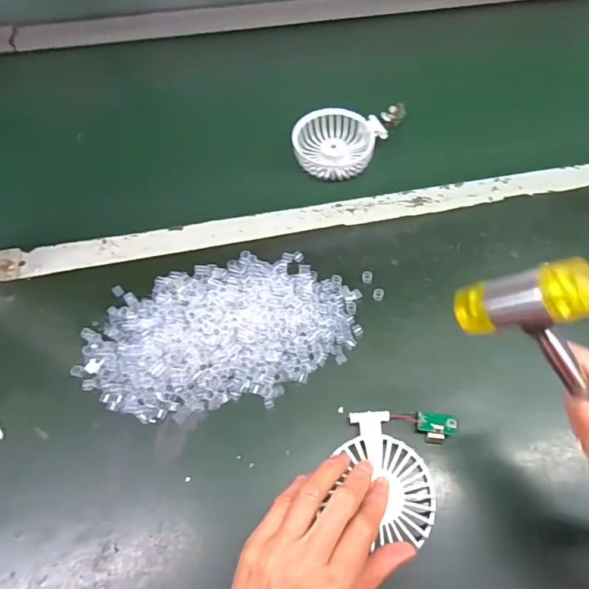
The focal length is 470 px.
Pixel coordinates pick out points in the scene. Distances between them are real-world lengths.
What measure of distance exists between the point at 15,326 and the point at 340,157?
0.355 m

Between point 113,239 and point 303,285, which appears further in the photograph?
point 113,239

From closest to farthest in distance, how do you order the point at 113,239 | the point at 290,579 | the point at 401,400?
the point at 290,579 → the point at 401,400 → the point at 113,239

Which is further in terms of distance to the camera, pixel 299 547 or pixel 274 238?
pixel 274 238

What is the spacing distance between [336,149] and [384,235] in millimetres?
139

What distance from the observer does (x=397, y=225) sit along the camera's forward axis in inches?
18.29

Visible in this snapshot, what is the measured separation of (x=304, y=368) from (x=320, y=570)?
159 millimetres

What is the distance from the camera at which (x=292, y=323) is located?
0.403m

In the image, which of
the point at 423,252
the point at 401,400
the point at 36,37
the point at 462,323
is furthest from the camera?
the point at 36,37

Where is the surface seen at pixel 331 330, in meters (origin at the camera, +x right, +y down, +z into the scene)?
(0.035, 0.031, 0.406)

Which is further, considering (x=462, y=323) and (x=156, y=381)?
(x=156, y=381)

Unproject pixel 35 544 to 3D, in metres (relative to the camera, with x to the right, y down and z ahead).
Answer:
(-0.179, 0.177, 0.361)

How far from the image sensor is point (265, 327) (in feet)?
1.313

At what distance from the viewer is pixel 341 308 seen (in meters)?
0.417

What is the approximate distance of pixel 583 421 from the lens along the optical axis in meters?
0.227

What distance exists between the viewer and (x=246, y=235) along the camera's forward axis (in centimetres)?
47.5

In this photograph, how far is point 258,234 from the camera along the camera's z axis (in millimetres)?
474

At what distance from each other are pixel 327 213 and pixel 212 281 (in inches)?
5.48

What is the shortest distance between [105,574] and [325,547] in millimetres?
171

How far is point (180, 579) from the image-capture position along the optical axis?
1.122 ft

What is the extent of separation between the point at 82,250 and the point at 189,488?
0.845 feet

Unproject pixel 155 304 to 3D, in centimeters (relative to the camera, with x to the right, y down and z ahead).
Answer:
(-11.7, 0.9, 42.8)

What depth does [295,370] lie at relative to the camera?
39.3 cm
